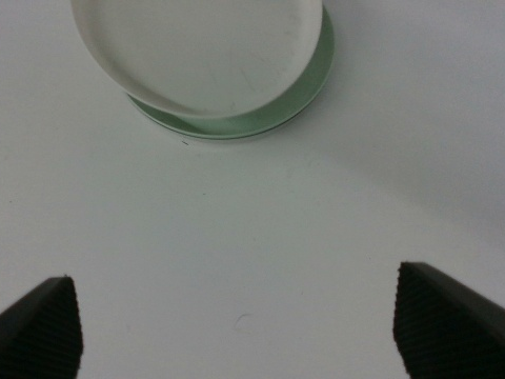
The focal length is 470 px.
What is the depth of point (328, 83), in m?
0.402
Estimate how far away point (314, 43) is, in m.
0.408
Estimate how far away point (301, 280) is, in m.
0.335
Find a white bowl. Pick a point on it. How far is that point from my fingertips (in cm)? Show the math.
Where the fingertips would meet: pixel (242, 320), depth ≈ 11.9 cm
White bowl: pixel (198, 53), depth ≈ 41.2 cm
Forward = object depth - fingertip depth = 41.2 - 11.9 = 29.3 cm
Right of the fingertips ≈ -2.0 cm
Down from the fingertips ≈ -15.2 cm
Total distance = √(forward² + right² + down²) = √(29.3² + (-2.0)² + (-15.2)²) = 33.1 cm
